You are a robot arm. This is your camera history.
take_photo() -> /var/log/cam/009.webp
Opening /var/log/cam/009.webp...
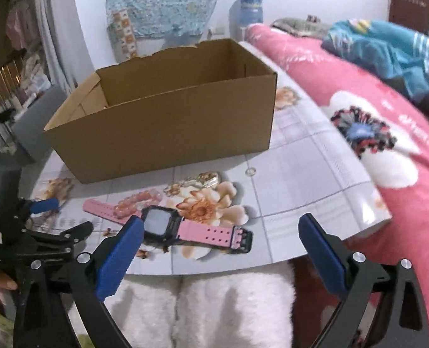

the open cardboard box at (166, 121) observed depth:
7.8 in
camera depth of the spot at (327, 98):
11.6 in
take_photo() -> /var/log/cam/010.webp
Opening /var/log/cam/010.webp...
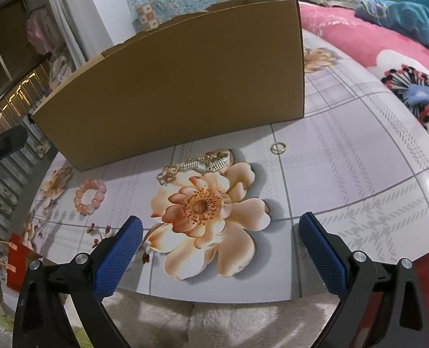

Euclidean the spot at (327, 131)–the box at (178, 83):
5.0 in
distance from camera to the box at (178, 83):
5.3 in
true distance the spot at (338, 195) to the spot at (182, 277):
4.6 in
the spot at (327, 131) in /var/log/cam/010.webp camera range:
5.5 in
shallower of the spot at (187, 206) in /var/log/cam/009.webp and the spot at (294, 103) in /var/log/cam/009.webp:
The spot at (187, 206) in /var/log/cam/009.webp
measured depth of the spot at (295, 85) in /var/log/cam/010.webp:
5.4 in
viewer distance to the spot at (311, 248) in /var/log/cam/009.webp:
3.4 in
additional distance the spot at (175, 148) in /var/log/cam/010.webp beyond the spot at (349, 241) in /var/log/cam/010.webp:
4.0 in
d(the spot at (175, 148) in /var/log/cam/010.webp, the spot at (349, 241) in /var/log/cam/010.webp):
6.7 in
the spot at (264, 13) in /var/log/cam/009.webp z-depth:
54.7 in
